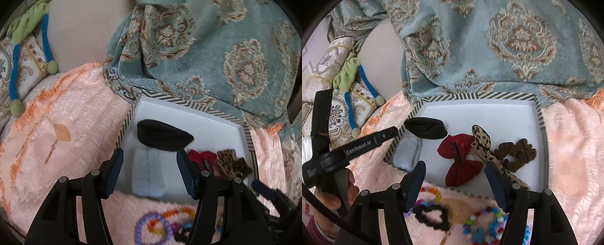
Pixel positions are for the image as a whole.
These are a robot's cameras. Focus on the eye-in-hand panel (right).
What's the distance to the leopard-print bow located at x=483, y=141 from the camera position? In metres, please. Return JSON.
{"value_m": 0.184}
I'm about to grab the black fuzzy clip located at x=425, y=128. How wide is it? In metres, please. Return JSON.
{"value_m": 0.050}
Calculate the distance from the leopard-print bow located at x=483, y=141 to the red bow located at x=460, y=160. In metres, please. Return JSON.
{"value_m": 0.051}
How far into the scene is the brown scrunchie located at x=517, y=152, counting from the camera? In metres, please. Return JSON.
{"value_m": 0.169}
